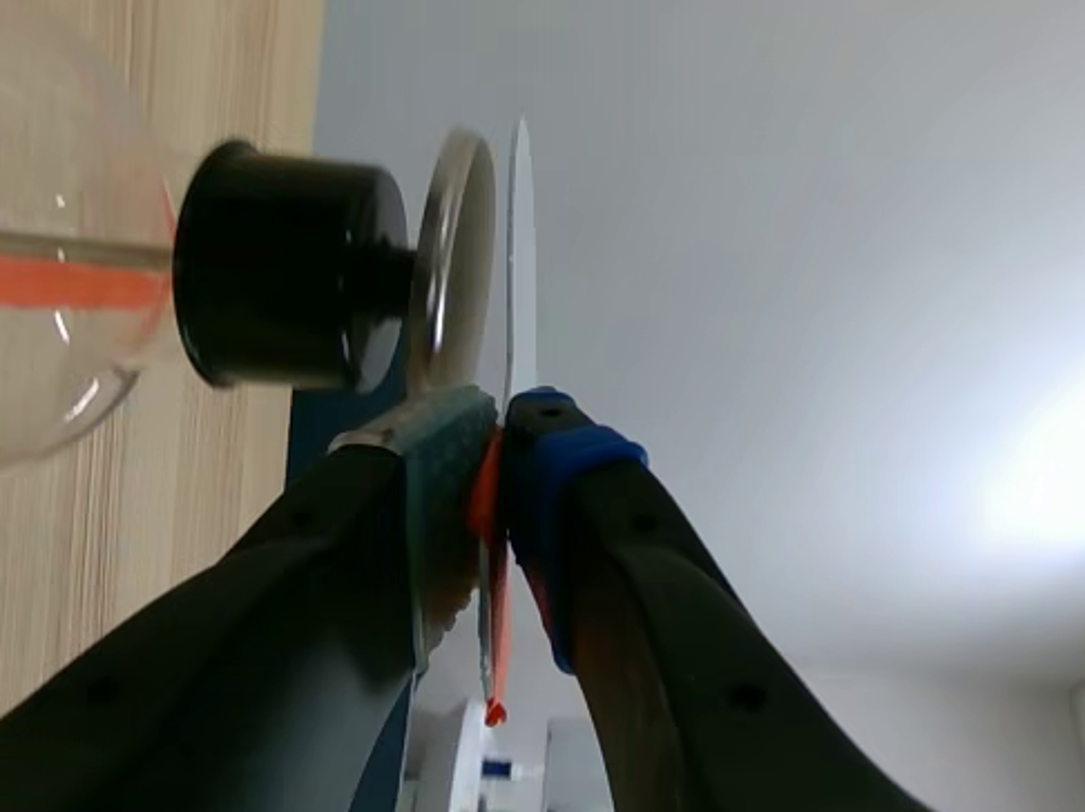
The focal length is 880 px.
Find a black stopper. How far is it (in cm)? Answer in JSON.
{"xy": [293, 266], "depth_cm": 12.3}
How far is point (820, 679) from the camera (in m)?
2.583
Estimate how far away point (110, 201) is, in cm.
30.9
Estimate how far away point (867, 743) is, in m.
2.481
